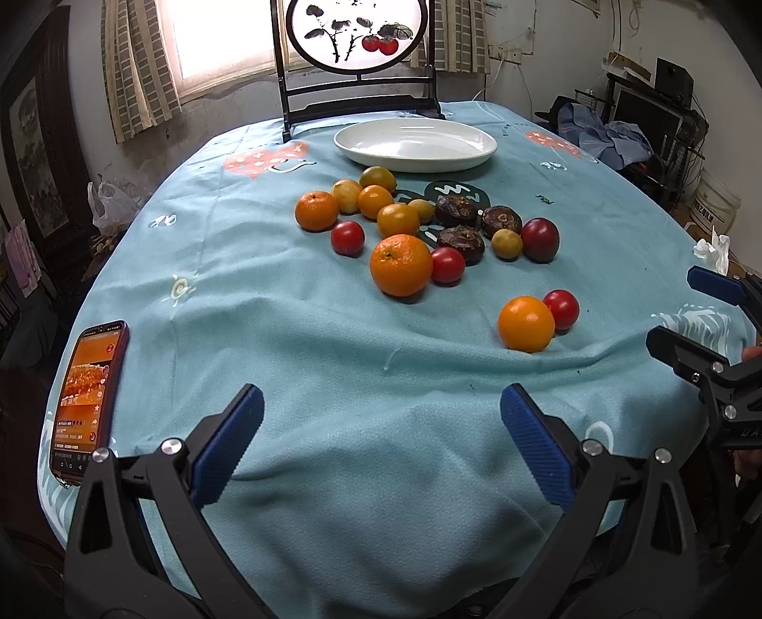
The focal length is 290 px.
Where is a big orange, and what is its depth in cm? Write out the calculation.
Pixel: (400, 261)
Opposite edges: (371, 275), (430, 255)
Size in the image = sqrt((430 - 371)^2 + (275 - 255)^2) = 62 px
Physical size: about 4.3 cm
Distance = focal length * physical size / size in the image = 290 * 4.3 / 62 = 20.1 cm
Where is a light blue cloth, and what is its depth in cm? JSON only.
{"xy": [382, 491], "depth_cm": 11.8}
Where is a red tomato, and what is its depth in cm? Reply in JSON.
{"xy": [565, 308], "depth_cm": 17.8}
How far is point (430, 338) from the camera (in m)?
0.174
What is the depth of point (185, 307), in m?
0.209
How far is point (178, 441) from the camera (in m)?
0.064
